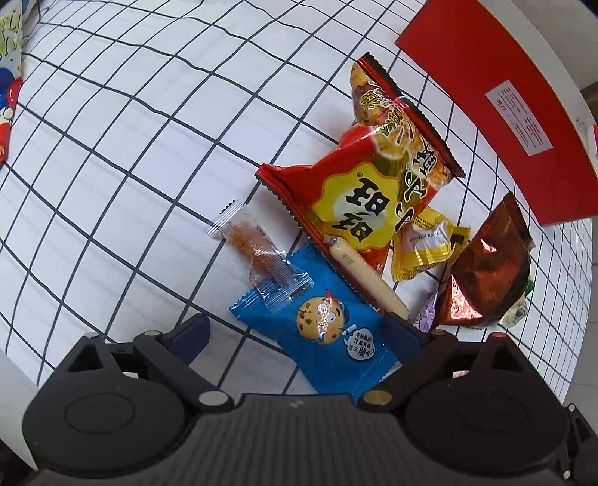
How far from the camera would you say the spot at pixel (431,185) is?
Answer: 14.6 cm
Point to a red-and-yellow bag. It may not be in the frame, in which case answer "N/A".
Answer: (348,209)
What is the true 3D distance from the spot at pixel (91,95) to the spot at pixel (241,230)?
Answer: 16.6 cm
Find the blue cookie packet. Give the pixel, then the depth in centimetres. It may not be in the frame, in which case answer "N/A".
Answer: (321,337), 14.3 cm
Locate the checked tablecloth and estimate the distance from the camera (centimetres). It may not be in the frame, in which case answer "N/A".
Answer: (123,157), 15.0 cm
